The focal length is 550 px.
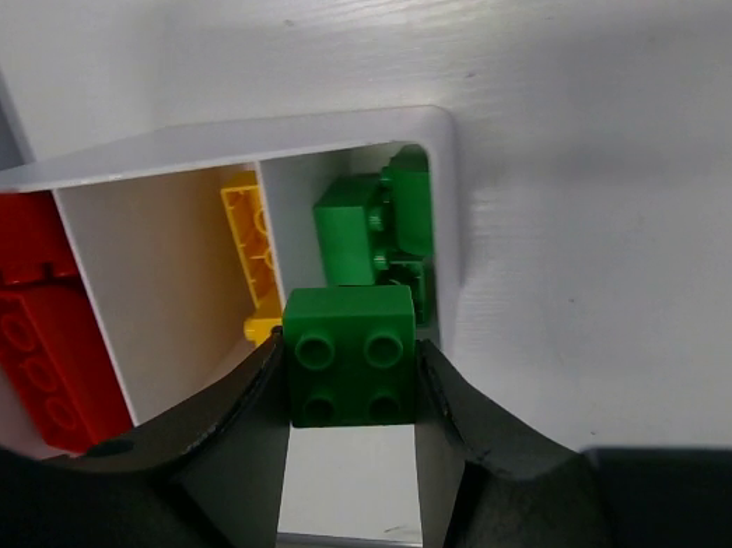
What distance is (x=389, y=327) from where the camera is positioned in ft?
0.42

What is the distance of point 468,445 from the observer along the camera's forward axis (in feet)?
0.25

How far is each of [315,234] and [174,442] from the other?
0.13 meters

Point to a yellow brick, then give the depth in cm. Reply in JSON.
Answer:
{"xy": [252, 256], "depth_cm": 22.0}

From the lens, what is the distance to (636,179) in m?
0.22

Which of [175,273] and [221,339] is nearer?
[175,273]

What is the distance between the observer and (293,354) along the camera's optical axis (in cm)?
13.2

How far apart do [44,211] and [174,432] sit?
0.340 feet

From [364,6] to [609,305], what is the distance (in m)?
0.17

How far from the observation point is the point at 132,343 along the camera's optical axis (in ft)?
0.58

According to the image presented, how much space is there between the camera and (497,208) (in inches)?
9.36

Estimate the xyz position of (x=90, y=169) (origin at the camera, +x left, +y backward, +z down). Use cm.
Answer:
(8.1, -16.3, -3.1)

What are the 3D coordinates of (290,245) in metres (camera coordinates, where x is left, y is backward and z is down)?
(0.024, -0.177, -0.009)

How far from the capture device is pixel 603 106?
211mm

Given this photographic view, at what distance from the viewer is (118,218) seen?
172 millimetres

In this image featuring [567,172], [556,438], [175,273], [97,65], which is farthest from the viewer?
[556,438]

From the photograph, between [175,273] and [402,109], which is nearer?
[175,273]

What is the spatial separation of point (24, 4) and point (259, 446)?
10.08 inches
